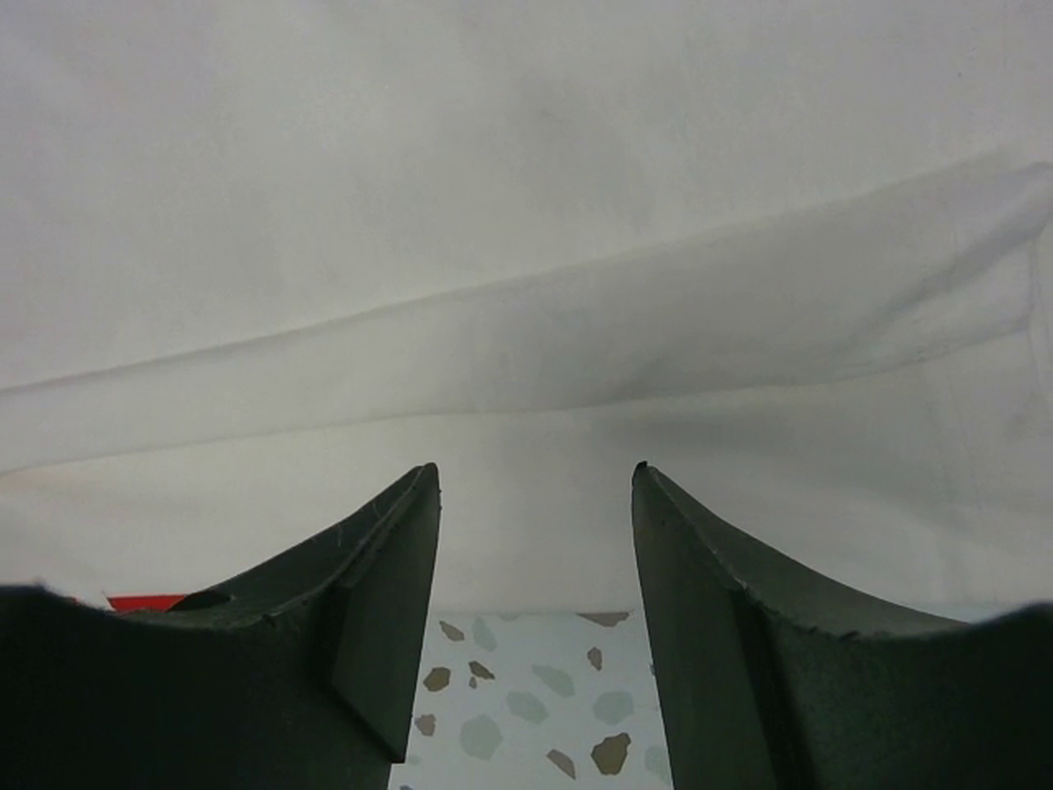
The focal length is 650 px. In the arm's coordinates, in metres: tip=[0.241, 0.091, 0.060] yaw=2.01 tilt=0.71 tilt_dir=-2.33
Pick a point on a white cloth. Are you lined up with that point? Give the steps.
White cloth: pixel (535, 247)
Spot straight below the gripper: (586, 428)
Gap right in the image: about -0.014 m
Gap up in the image: about 0.054 m
Image right, in the arm's axes = (cos(yaw), sin(yaw)) = (cos(2.01), sin(2.01)) = (-0.425, 0.905)
Image up, in the arm's axes = (-sin(yaw), cos(yaw)) = (-0.905, -0.425)
Move = gap right * image right + gap up * image up = -0.014 * (-0.425, 0.905) + 0.054 * (-0.905, -0.425) = (-0.043, -0.036) m
New position = tip + move = (0.241, 0.091) + (-0.043, -0.036) = (0.198, 0.055) m
Distance to move = sqrt((-0.043)^2 + (-0.036)^2) = 0.056 m
Lined up (within 0.02 m)? 0.056 >= 0.02, so no
